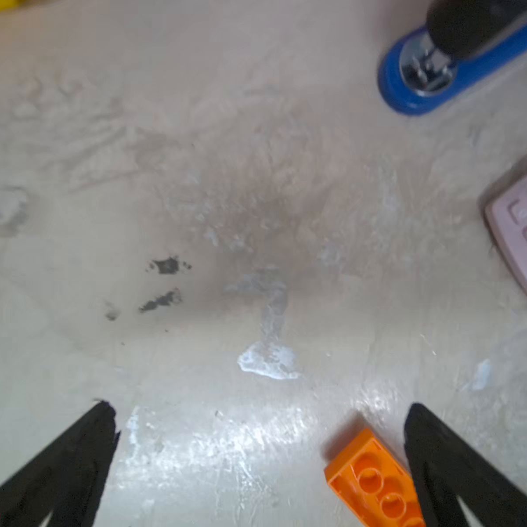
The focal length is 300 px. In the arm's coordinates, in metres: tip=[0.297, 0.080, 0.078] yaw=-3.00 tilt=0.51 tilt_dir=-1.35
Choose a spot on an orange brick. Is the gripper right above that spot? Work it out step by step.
Orange brick: pixel (368, 480)
Spot straight below the gripper: (262, 365)
Offset right in the image ~ 0.052 m
Offset up in the image ~ -0.051 m
Image right, in the arm's axes = (cos(yaw), sin(yaw)) = (cos(-3.00), sin(-3.00)) = (-0.990, -0.141)
Image up, in the arm's axes = (-sin(yaw), cos(yaw)) = (0.141, -0.990)
Move = offset right * image right + offset up * image up = 0.052 * (-0.990, -0.141) + (-0.051) * (0.141, -0.990) = (-0.059, 0.043) m
Target = tip + move = (0.297, 0.080) + (-0.059, 0.043) = (0.238, 0.123) m
Distance to move = sqrt((-0.059)**2 + 0.043**2) = 0.073 m
Lined up (within 0.02 m)? 0.073 >= 0.02, so no
